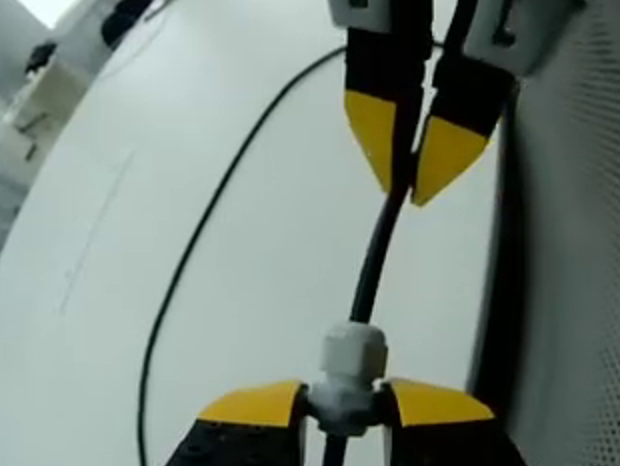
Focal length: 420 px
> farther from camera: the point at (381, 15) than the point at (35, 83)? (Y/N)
N
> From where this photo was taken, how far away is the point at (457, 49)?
approximately 117 millimeters
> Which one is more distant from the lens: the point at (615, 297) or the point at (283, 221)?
the point at (283, 221)
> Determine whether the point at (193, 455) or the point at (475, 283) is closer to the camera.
the point at (193, 455)
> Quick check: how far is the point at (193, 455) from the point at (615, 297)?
approximately 229 millimeters
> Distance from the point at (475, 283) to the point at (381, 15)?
approximately 187 millimeters
